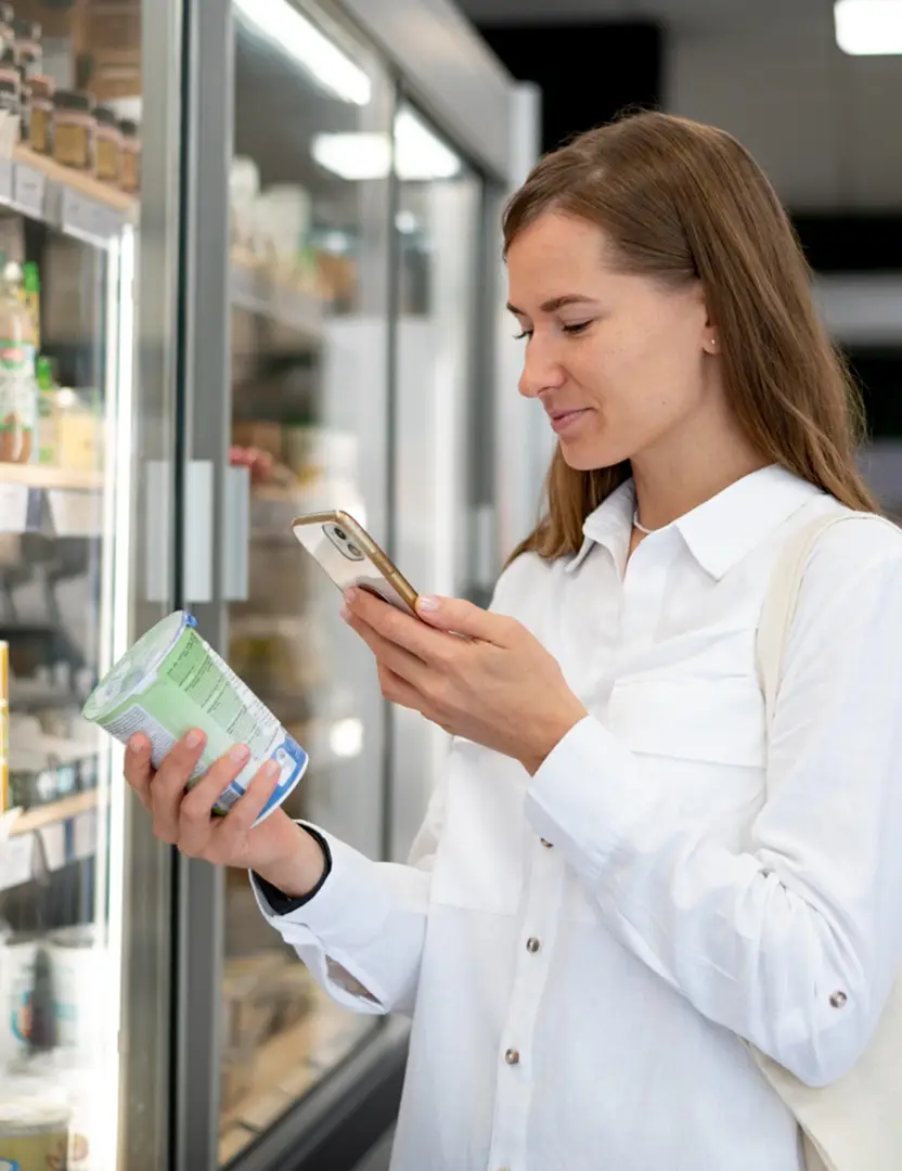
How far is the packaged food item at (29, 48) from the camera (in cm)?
183.2
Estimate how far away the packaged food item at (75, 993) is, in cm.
198.0
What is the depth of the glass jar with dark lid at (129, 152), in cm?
200.4
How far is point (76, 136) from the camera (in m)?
1.892
